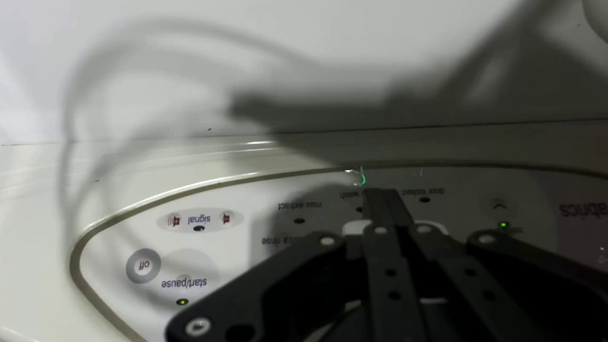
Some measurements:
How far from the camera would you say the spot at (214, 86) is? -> 0.219 m, roughly.
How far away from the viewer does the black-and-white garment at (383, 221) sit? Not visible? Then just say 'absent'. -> absent
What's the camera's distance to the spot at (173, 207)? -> Looks like 0.223 m.
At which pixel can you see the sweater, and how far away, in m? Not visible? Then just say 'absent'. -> absent
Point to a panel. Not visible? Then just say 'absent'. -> (228, 191)
